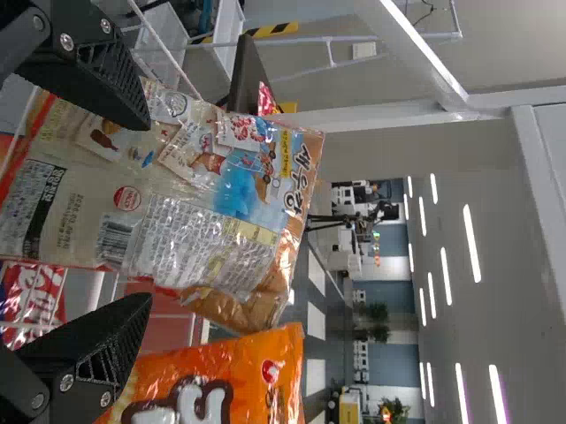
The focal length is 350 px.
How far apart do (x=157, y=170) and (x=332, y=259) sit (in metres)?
6.981

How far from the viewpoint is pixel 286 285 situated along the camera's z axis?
246 millimetres

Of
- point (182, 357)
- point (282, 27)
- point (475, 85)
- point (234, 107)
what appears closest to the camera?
point (182, 357)

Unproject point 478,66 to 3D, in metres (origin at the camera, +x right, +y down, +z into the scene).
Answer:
(0.906, -0.683, 1.639)

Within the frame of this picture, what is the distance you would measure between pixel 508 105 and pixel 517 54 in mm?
1741

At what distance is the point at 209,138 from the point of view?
0.222 metres

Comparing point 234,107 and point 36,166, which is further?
point 234,107

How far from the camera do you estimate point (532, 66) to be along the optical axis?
156.4 cm

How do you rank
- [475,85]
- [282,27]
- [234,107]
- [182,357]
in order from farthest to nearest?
[282,27]
[475,85]
[234,107]
[182,357]

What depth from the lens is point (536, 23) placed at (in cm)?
164.2

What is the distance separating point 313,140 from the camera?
0.257 m

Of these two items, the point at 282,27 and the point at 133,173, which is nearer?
the point at 133,173

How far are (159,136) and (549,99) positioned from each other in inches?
11.16

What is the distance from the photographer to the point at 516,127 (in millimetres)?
259

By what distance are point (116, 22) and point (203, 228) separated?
1961mm

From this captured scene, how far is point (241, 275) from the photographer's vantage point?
23.2 cm

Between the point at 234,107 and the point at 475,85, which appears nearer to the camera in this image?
the point at 234,107

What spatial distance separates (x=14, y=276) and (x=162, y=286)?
11.4 cm

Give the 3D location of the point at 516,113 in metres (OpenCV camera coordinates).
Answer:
(0.174, -0.074, 0.263)

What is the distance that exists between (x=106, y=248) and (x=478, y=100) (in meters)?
0.289

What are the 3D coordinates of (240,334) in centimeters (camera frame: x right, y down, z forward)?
(-3.3, 8.8, 24.6)

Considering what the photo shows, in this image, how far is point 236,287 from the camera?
0.237 m

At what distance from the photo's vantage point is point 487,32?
66.66 inches
